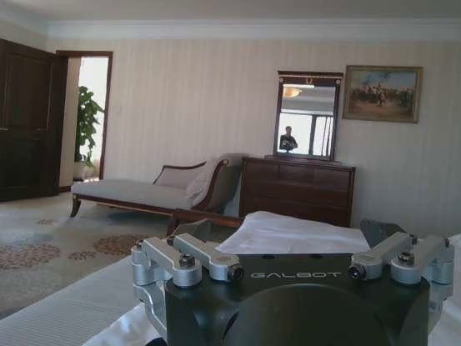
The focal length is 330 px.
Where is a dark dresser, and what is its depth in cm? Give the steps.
Location: (298, 189)
Opposite edges: (241, 184), (352, 195)
Size in pixels = √((352 - 241)² + (195 - 184)²) = 112 px
True size ≈ 113.1 cm
Distance from the camera = focal length × true size / size in pixels = 330 × 113.1 / 112 = 333.2 cm
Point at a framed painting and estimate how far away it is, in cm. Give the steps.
Location: (382, 93)
Opposite edges: (344, 91), (419, 95)
Size in pixels = √((419 - 344)² + (95 - 91)²) = 75 px
True size ≈ 77.3 cm
Distance from the camera = focal length × true size / size in pixels = 330 × 77.3 / 75 = 340.1 cm
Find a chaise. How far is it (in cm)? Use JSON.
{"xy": [147, 193], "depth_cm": 353.8}
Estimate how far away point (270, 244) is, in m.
1.339
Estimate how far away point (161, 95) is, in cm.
418.6
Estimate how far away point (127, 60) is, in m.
4.301
